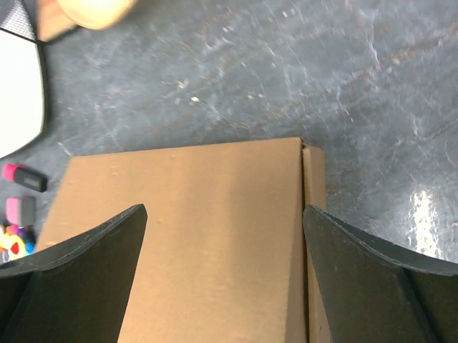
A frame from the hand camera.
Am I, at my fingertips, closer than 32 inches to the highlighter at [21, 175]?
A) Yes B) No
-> A) Yes
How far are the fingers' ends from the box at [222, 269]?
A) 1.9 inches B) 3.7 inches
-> A) 1.9 inches
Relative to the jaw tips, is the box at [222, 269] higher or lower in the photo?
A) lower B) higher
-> A) lower
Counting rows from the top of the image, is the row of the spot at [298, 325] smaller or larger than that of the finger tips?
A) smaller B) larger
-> B) larger
